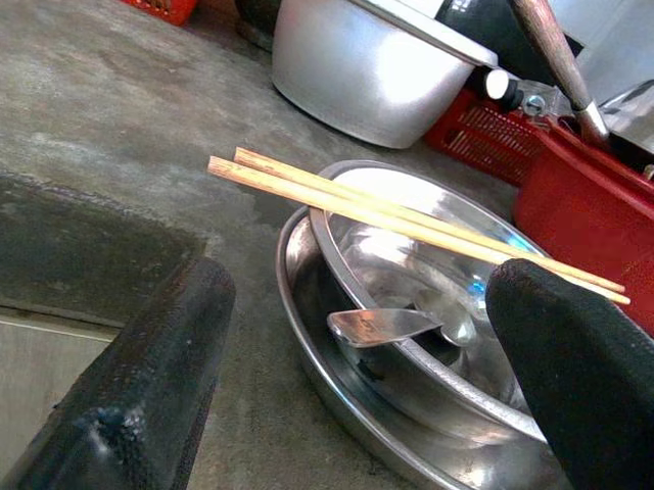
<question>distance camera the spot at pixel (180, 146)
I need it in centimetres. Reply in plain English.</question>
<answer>About 25.4 cm.</answer>
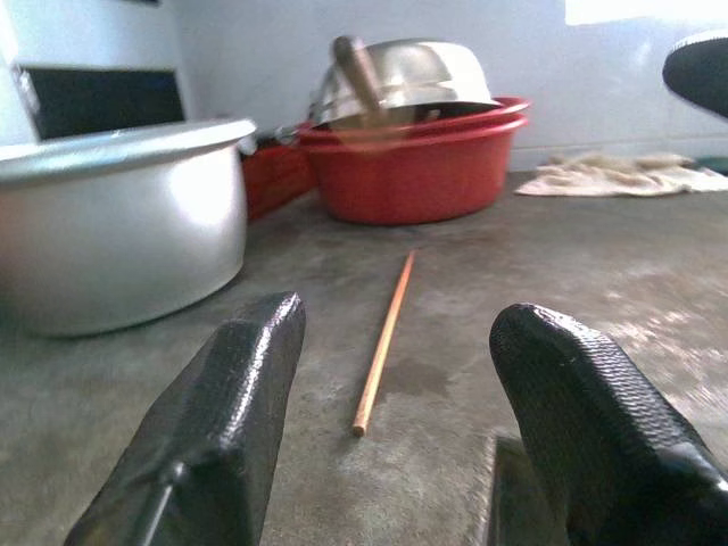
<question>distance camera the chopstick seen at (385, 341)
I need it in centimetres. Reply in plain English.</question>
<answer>About 26.1 cm.</answer>
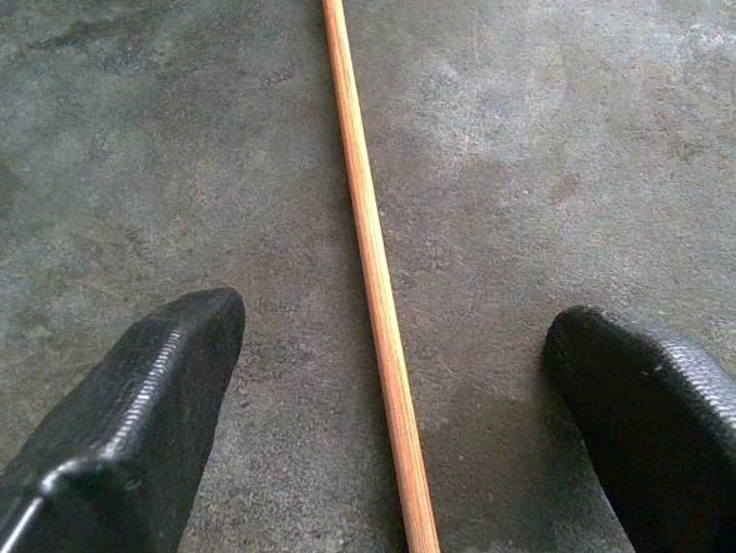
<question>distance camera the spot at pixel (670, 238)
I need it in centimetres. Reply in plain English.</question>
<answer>About 11.5 cm.</answer>
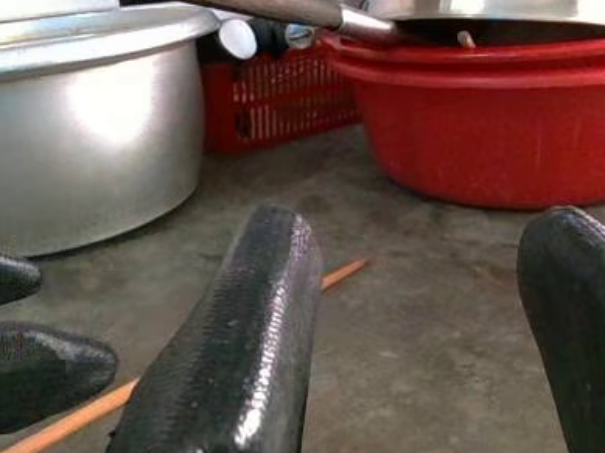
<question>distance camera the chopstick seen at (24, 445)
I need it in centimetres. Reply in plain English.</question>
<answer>About 23.9 cm.</answer>
